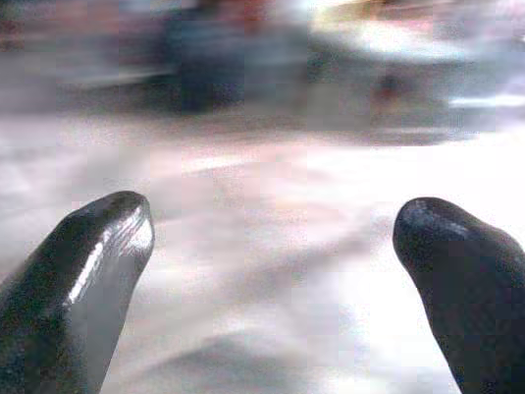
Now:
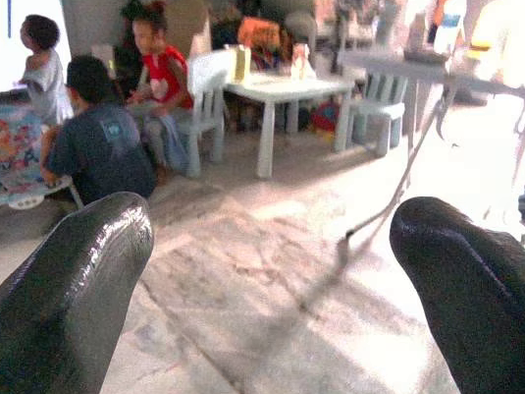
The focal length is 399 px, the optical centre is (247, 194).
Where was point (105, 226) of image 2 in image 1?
on the gripper
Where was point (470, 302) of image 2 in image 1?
on the gripper
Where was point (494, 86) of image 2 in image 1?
out of view
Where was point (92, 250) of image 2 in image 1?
on the gripper
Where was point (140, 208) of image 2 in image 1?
on the gripper
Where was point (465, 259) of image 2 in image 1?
on the gripper
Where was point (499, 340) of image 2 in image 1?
on the gripper
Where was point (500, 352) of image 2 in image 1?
on the gripper
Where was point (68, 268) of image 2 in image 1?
on the gripper
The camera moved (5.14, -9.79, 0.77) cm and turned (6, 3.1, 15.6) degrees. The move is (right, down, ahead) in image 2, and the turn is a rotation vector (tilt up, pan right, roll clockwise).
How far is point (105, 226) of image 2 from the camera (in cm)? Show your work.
Match in image 1: it moves with the camera, so can't triangulate
Depth ≈ 7.8 cm
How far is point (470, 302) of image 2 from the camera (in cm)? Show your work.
Match in image 1: it moves with the camera, so can't triangulate
Depth ≈ 7.4 cm
